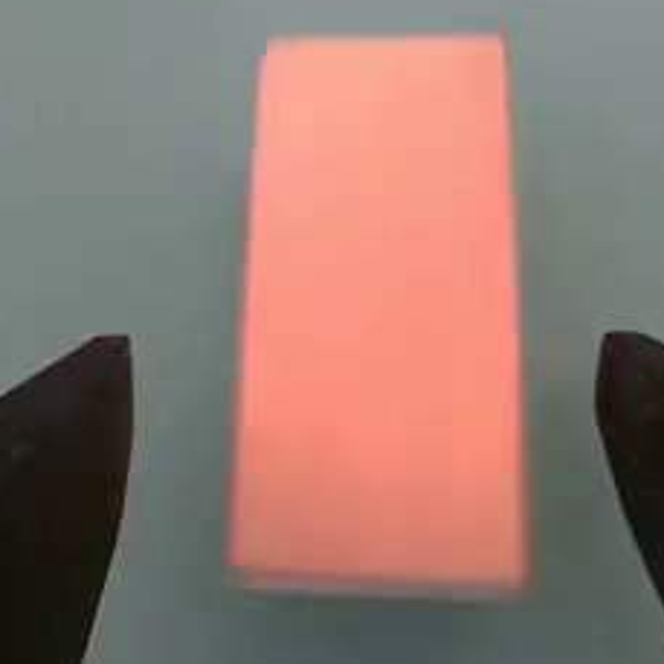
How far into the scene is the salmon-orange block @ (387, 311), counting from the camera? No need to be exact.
About 10 centimetres from the camera.
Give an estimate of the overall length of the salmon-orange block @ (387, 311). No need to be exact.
Approximately 7 centimetres.
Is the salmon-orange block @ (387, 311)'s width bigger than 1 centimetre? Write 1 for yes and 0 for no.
1
